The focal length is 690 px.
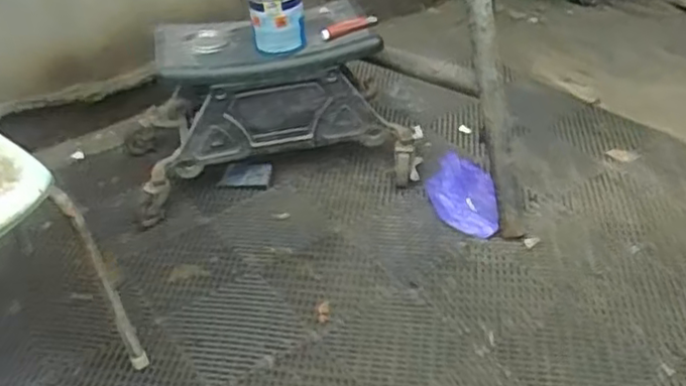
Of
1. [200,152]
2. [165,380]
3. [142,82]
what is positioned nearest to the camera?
[165,380]

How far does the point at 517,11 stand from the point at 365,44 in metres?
1.009

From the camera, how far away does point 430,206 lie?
1450mm

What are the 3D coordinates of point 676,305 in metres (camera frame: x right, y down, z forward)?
(0.579, 0.197, 1.234)

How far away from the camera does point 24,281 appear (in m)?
1.299

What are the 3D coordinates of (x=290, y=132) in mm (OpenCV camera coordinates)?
(-110, -125, 1425)

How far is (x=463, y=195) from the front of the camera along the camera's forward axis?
1442mm

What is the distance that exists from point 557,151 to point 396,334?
750 millimetres

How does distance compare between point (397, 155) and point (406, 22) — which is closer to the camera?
point (397, 155)

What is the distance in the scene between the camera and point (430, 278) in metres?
1.317

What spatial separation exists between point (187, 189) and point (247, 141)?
0.193m

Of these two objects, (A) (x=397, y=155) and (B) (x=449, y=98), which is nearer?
(A) (x=397, y=155)

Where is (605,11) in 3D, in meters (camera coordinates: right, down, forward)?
(0.828, -0.574, 2.222)

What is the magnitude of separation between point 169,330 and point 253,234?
28.0 centimetres

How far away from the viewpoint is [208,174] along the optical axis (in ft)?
4.934

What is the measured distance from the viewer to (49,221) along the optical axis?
57.18 inches

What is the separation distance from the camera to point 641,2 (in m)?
2.241

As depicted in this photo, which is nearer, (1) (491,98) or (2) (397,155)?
(1) (491,98)

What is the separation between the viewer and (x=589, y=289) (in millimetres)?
1265

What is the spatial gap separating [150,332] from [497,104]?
750mm

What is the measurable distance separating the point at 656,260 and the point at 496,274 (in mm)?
303

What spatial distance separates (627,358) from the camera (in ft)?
3.748

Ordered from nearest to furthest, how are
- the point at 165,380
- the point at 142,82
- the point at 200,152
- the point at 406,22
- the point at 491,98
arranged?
the point at 165,380 → the point at 491,98 → the point at 200,152 → the point at 142,82 → the point at 406,22
